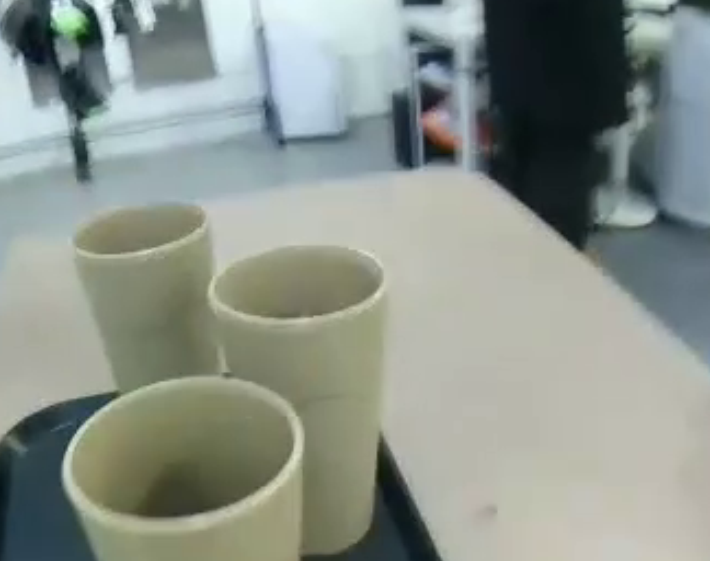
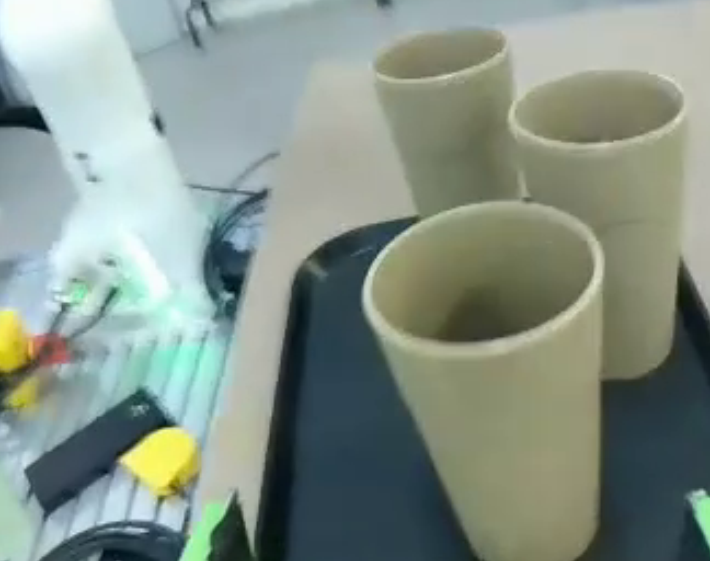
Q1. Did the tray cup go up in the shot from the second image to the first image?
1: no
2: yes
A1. 1: no

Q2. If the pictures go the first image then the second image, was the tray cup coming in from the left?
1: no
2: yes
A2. 2: yes

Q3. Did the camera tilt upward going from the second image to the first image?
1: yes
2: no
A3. 1: yes

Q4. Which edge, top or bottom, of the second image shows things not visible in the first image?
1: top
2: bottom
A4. 2: bottom

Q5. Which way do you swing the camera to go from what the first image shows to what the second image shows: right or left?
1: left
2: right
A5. 1: left

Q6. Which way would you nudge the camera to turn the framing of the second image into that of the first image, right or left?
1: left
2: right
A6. 2: right

